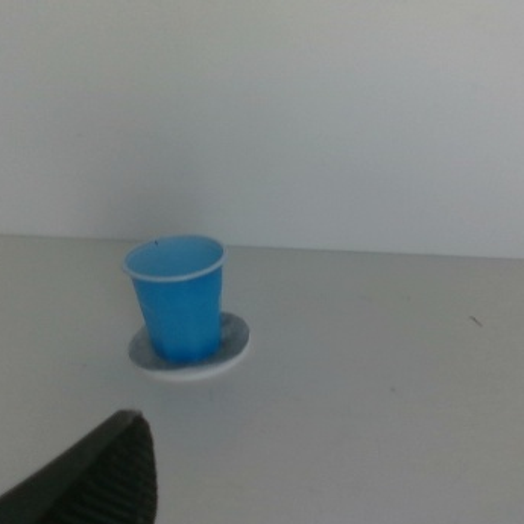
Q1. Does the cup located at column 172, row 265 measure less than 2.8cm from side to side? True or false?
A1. false

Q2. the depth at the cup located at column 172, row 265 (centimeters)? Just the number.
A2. 48.9

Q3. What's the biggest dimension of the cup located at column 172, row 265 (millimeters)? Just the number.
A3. 92

